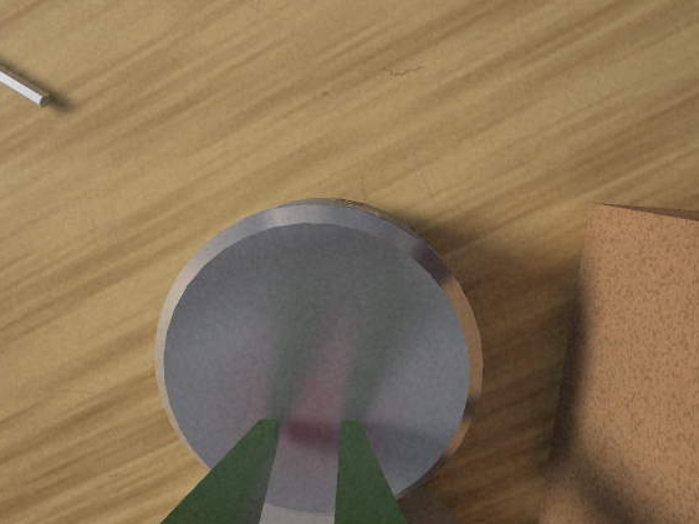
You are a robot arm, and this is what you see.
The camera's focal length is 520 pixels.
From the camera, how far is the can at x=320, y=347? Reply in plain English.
Roughly 128mm from the viewpoint.
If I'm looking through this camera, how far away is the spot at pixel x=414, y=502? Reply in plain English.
It's about 161mm away.
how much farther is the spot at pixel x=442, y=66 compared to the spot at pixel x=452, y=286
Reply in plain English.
About 22mm.
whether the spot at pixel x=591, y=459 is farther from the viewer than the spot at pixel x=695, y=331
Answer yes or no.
yes
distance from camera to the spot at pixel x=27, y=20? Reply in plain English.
151mm.
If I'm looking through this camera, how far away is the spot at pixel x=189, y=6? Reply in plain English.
Estimated at 148mm.
